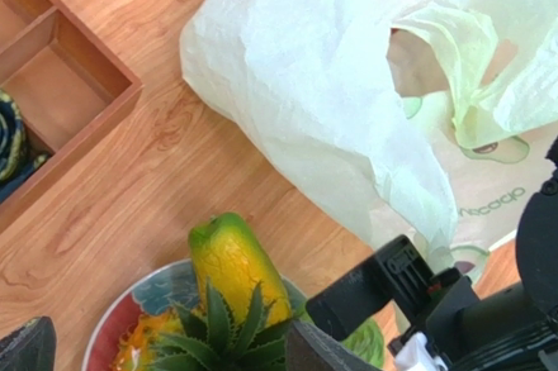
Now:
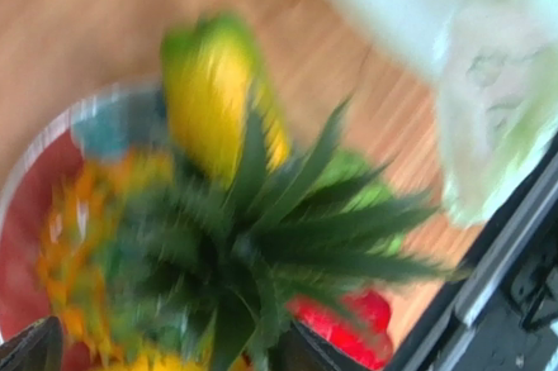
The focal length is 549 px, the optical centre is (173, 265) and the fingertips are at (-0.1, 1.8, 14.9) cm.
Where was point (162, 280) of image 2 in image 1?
out of view
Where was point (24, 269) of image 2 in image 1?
out of view
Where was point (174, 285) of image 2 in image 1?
out of view
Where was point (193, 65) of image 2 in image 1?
[208, 248]
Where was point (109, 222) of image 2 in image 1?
[150, 354]
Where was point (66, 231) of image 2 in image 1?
[125, 362]
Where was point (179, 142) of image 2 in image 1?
[206, 299]
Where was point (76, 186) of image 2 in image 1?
[134, 332]
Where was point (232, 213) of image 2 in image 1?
[210, 344]
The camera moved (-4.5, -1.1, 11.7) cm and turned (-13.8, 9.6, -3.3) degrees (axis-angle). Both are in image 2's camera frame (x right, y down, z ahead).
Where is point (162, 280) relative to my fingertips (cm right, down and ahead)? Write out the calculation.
Match in image 1: out of view, so can't triangulate
Estimated depth ≈ 18.5 cm
Right of the camera = (x − centre x) × depth / focal length = (162 − 173) × 18.5 / 549 = -0.4 cm
Down from the camera = (y − centre y) × depth / focal length = (280 − 265) × 18.5 / 549 = 0.5 cm
Offset = (right, down, depth) − fingertips = (-0.4, 0.5, 18.5) − (-0.1, 1.8, 14.9) = (-0.3, -1.3, 3.6) cm
If I closed now, would that point be between the fingertips? no
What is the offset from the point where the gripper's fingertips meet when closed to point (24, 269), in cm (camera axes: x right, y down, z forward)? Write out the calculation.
Match in image 1: out of view, so can't triangulate
Estimated depth ≈ 28.3 cm
Right of the camera = (x − centre x) × depth / focal length = (24 − 173) × 28.3 / 549 = -7.7 cm
Down from the camera = (y − centre y) × depth / focal length = (269 − 265) × 28.3 / 549 = 0.2 cm
Offset = (right, down, depth) − fingertips = (-7.7, 0.2, 28.3) − (-0.1, 1.8, 14.9) = (-7.6, -1.6, 13.4) cm
If I closed now, would that point be between the fingertips? no
